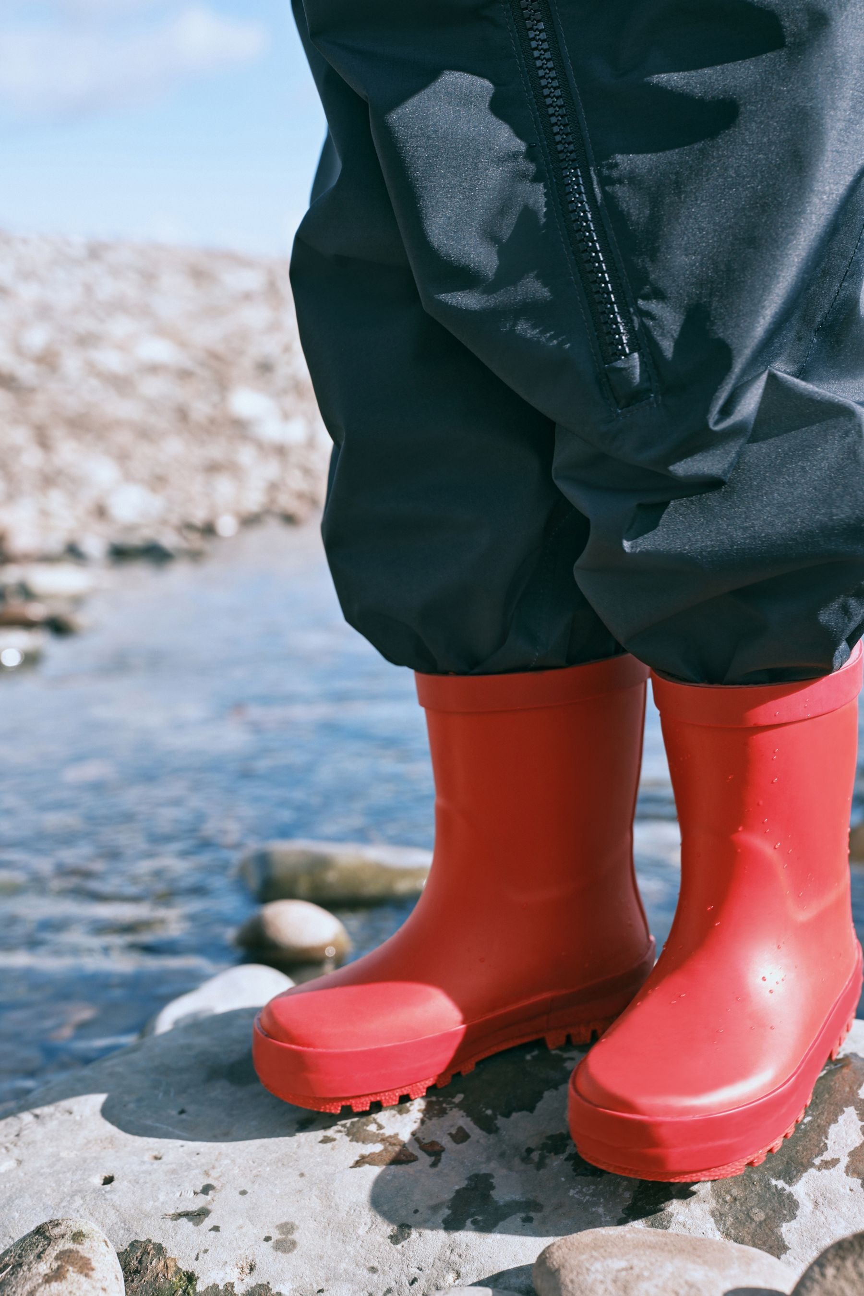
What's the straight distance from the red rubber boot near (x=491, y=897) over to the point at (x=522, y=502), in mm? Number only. 151
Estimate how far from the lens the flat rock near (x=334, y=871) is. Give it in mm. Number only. 1077
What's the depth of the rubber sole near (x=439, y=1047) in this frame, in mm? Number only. 668
